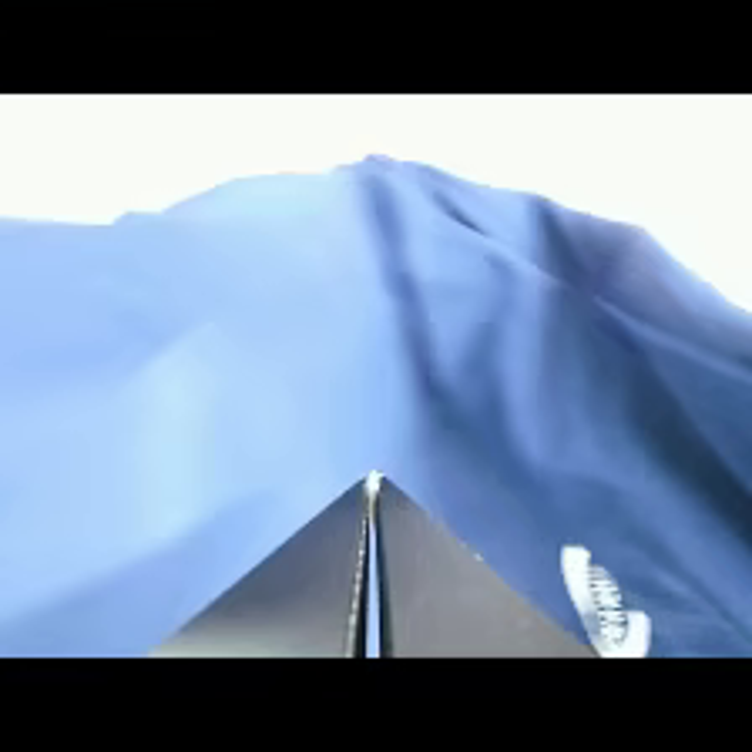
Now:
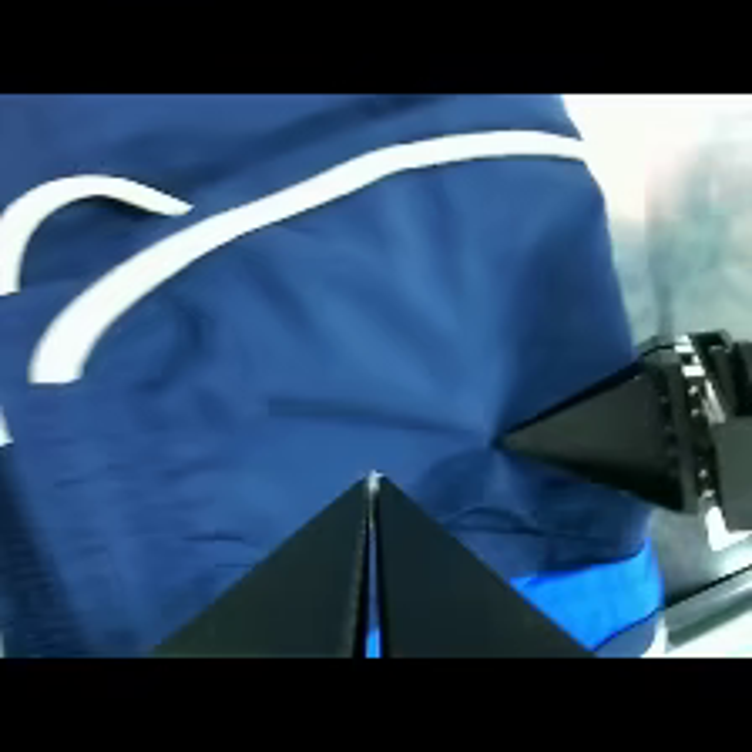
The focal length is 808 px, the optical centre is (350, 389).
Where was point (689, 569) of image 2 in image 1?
out of view
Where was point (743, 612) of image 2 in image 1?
out of view
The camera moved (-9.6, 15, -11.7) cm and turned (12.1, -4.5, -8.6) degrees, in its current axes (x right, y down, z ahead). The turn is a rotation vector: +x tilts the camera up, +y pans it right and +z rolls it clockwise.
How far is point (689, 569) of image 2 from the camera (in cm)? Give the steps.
Match in image 1: out of view, so can't triangulate
Estimated depth ≈ 41.4 cm
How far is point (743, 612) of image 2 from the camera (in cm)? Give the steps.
Match in image 1: out of view, so can't triangulate
Estimated depth ≈ 42.8 cm
